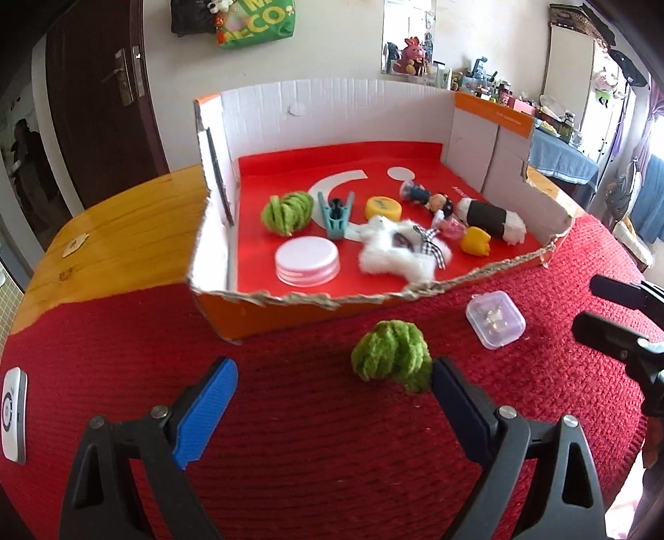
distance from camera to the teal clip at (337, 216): 18.0 cm
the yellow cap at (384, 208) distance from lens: 17.6 cm
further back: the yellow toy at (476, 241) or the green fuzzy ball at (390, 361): the yellow toy
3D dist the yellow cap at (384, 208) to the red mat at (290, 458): 16.1 cm
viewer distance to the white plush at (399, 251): 13.5 cm
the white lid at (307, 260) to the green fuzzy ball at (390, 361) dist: 6.8 cm
